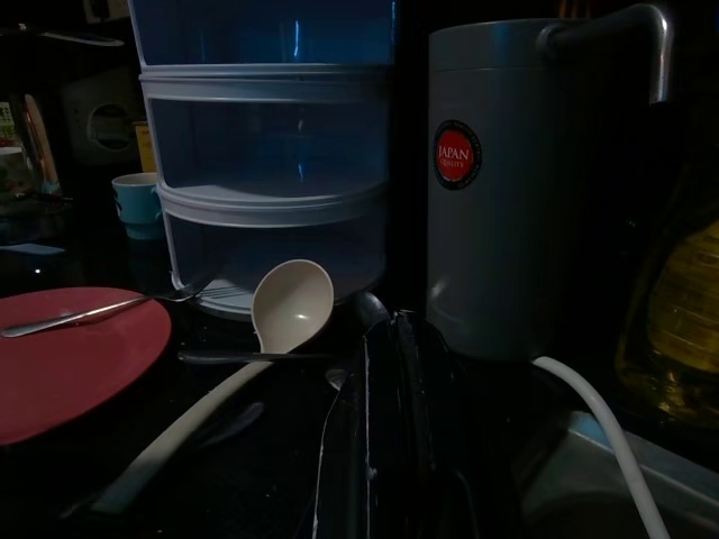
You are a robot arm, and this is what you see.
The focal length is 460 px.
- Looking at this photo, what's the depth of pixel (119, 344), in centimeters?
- Looks like 38.3 cm.
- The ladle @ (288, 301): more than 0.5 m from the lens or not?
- Nope
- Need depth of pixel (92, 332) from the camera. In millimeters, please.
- About 398 mm.
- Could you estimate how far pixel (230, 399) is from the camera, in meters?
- Its depth is about 0.314 m.
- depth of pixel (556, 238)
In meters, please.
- I'd say 0.315 m.
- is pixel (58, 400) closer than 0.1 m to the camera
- Nope
